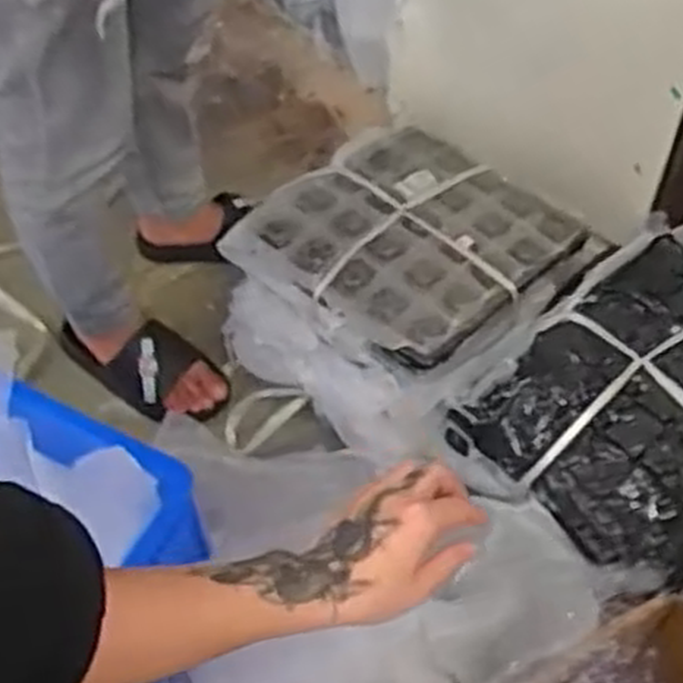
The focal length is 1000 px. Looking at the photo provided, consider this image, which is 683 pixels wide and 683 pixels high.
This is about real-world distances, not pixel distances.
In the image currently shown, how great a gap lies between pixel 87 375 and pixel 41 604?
2.738 feet

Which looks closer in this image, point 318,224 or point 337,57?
point 318,224

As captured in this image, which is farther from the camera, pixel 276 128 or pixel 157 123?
pixel 276 128

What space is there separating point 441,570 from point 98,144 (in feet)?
2.00

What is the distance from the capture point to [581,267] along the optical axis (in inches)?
48.96

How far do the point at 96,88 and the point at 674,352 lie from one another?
2.158 feet

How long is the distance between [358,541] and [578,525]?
49.0cm

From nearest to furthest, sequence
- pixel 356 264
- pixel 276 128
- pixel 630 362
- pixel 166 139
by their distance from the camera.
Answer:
1. pixel 630 362
2. pixel 356 264
3. pixel 166 139
4. pixel 276 128

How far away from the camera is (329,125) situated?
1.61 metres

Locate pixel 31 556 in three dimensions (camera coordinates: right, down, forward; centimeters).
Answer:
(-16.6, 11.5, 54.2)

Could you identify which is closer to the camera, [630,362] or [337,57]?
[630,362]

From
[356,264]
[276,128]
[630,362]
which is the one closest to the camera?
[630,362]

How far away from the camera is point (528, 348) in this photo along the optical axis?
3.621ft

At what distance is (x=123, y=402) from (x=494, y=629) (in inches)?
22.93

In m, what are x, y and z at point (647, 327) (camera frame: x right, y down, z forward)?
(0.336, -0.015, 1.084)

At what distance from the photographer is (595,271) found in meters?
1.19

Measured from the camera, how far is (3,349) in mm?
1027

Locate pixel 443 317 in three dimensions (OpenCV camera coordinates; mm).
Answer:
(116, -28, 1130)

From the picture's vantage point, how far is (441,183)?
1.27m

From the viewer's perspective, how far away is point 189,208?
146.8 cm

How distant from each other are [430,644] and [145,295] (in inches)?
26.88

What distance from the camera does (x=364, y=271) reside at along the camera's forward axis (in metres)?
1.17

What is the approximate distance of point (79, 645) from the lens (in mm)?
536
